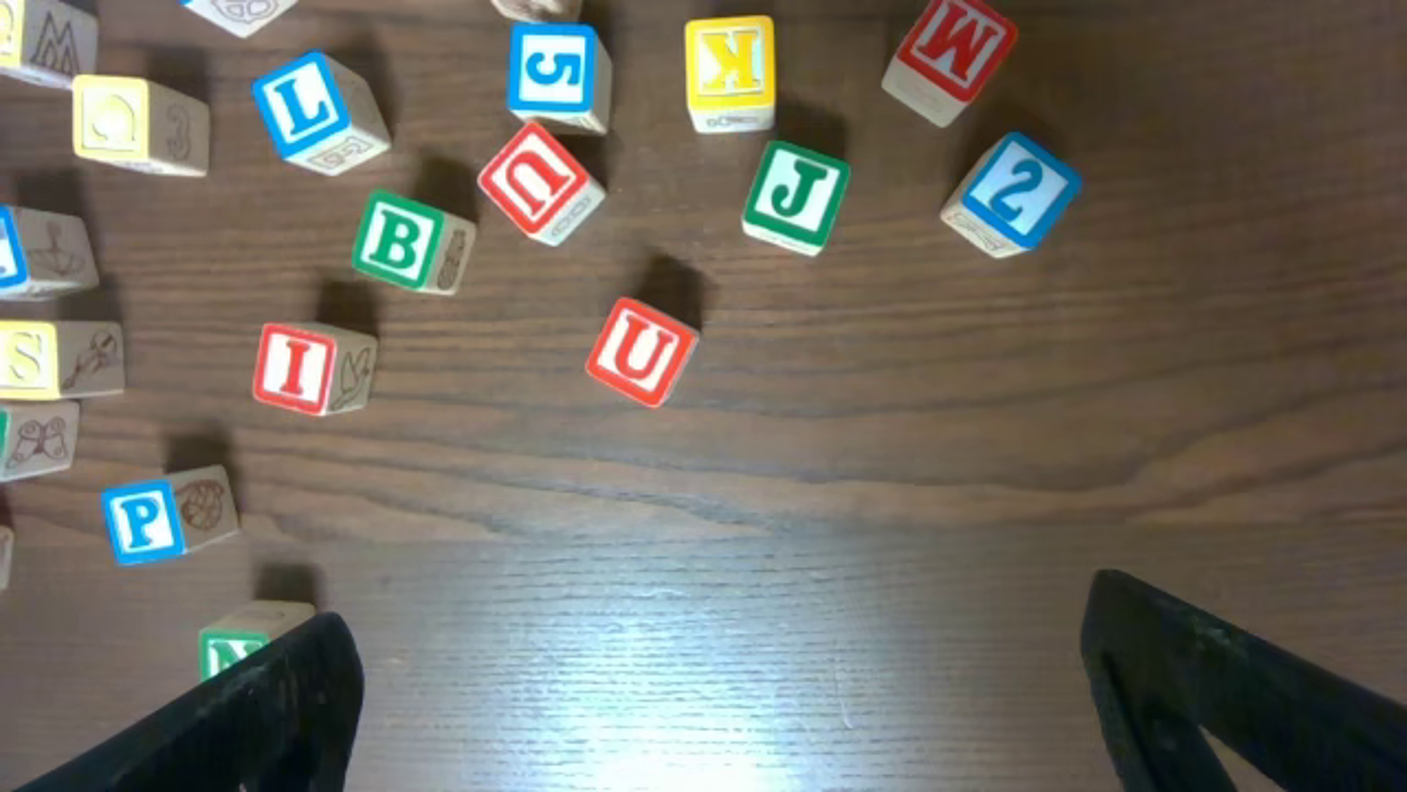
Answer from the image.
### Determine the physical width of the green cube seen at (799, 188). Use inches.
About 1.1 inches

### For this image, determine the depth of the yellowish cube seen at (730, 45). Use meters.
About 0.241 meters

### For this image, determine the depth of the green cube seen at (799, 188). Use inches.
About 9.6 inches

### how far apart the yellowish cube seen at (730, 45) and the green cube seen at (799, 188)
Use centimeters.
About 5.3 centimeters

